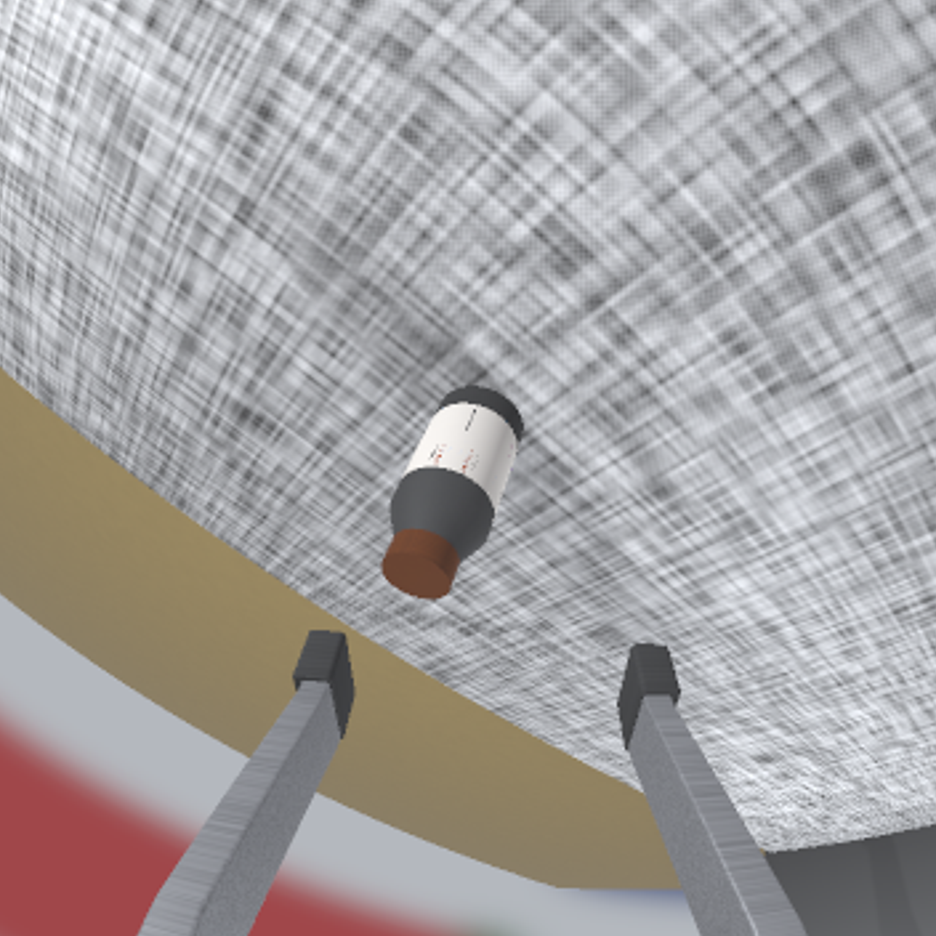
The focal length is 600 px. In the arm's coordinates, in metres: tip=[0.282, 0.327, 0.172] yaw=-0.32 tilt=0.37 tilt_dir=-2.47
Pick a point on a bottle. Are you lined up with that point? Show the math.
Bottle: pixel (450, 490)
Going straight down, the gripper lands at: (582, 332)
Offset right in the image ≈ -0.038 m
Offset up in the image ≈ -0.041 m
Image right, in the arm's axes = (cos(yaw), sin(yaw)) = (cos(-0.32), sin(-0.32)) = (0.949, -0.315)
Image up, in the arm's axes = (-sin(yaw), cos(yaw)) = (0.315, 0.949)
Move = offset right * image right + offset up * image up = -0.038 * (0.949, -0.315) + (-0.041) * (0.315, 0.949) = (-0.049, -0.027) m
Goal = tip + move = (0.282, 0.327) + (-0.049, -0.027) = (0.233, 0.300) m
Length of the move = sqrt((-0.049)^2 + (-0.027)^2) = 0.056 m
Lined up (within 0.02 m)? 0.056 >= 0.02, so no
